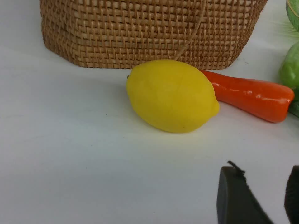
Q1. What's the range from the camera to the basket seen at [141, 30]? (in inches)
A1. Around 11.6 inches.

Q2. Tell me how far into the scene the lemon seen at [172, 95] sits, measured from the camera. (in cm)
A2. Around 23.9 centimetres.

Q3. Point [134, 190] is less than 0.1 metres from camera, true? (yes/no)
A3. No.

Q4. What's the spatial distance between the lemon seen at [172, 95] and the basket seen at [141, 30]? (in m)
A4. Around 0.094 metres.

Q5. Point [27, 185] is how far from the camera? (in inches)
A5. Around 8.2 inches.

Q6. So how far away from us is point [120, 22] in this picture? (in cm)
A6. Around 28.7 centimetres.

